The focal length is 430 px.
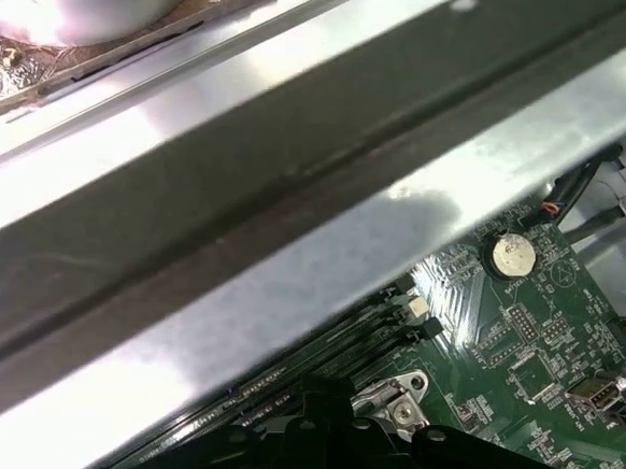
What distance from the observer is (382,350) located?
0.597 ft

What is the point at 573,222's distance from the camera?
0.220 meters

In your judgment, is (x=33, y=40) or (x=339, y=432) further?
(x=33, y=40)

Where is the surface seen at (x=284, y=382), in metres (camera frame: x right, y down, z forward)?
(-0.012, 0.061, 0.175)

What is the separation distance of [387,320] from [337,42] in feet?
0.498

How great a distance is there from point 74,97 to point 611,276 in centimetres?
28.6

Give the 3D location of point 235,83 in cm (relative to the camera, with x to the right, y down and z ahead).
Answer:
(-4.1, -8.0, 22.2)

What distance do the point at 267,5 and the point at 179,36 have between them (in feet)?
0.167

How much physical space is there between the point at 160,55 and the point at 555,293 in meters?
0.228

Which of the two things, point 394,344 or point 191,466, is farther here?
point 394,344

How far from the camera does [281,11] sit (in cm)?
23.1

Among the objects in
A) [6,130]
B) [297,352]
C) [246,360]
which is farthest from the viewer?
[6,130]

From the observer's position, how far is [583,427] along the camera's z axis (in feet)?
0.612

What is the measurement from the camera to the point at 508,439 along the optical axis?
0.182 m

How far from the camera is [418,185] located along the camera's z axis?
0.037m

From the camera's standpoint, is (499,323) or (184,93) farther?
(184,93)

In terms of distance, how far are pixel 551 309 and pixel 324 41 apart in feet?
0.580

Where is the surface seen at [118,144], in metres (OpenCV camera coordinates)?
(-0.098, -0.045, 0.210)

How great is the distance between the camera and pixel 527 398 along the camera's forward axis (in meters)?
0.186

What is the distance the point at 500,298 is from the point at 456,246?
0.030 m

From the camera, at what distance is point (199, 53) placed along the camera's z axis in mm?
223

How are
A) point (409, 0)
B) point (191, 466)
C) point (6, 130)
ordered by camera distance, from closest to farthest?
point (191, 466) → point (6, 130) → point (409, 0)

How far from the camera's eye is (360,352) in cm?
18.1
